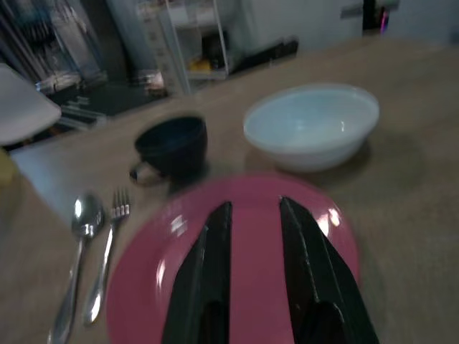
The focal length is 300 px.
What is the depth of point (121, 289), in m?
0.237
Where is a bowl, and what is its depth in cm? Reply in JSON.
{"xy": [310, 127], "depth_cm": 38.3}
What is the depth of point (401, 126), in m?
0.352
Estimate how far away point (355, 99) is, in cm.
35.9
